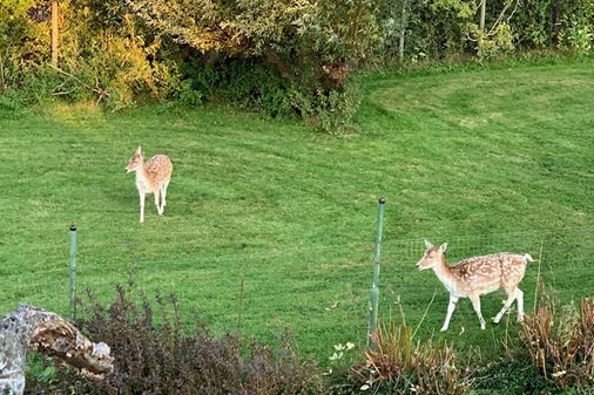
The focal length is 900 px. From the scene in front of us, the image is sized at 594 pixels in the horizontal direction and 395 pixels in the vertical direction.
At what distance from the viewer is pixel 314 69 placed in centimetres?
1740

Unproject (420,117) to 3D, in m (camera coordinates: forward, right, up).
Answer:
(18.05, 2.47, 1.59)

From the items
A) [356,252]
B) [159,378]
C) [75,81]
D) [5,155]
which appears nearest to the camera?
[159,378]

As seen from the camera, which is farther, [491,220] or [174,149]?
[174,149]

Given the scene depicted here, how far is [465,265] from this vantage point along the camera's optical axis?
8852 mm

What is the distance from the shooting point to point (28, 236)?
11.8m

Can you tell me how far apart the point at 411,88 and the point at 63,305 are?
12.5 meters

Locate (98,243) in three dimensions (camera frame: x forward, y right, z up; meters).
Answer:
(11.52, -2.54, -0.59)

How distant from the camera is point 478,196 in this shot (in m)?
13.4

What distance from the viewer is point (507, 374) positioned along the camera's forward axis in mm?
7729

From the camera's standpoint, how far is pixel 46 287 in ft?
32.4

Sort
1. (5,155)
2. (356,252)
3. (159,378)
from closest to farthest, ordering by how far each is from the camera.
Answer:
1. (159,378)
2. (356,252)
3. (5,155)

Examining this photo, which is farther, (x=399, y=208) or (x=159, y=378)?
(x=399, y=208)

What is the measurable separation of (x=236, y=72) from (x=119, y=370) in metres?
12.8

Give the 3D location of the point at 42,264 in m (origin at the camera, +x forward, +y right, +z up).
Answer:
(10.73, -3.03, -0.80)

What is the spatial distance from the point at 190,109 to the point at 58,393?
12.6 m

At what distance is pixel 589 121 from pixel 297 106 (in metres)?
5.64

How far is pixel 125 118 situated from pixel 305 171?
4.98m

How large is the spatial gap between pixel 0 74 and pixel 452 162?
9.93 m

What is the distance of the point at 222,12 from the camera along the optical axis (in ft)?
54.8

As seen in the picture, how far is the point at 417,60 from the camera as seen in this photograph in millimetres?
22170

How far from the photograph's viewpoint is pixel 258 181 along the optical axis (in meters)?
14.3

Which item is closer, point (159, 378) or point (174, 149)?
point (159, 378)
